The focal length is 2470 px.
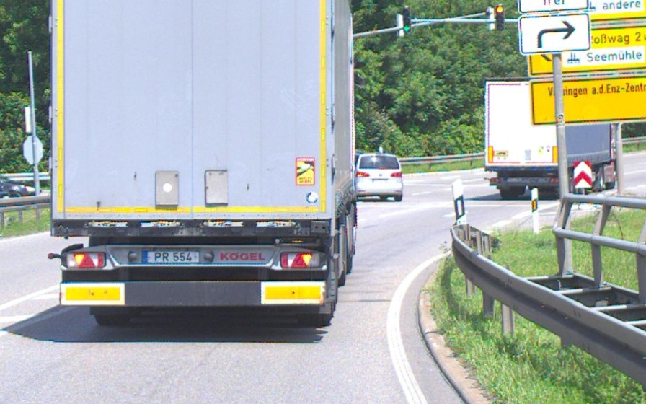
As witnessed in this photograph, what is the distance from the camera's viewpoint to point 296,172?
851 inches

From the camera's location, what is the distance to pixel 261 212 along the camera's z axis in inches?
852

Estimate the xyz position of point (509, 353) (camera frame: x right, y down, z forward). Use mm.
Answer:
(1347, 1090, 17925)

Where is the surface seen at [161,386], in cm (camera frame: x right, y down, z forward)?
(-116, 131, 1765)

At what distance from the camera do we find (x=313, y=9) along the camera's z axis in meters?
21.6

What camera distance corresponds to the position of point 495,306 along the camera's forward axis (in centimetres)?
2382

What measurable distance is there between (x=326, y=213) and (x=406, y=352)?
146 centimetres

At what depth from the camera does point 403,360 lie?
65.3ft

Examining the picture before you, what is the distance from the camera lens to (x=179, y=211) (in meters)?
21.7

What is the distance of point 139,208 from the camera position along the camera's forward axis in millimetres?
21603

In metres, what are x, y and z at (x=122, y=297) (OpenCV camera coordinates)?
(-1.76, 0.84, 21.75)

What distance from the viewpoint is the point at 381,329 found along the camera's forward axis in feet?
79.0

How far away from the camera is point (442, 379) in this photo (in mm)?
18430
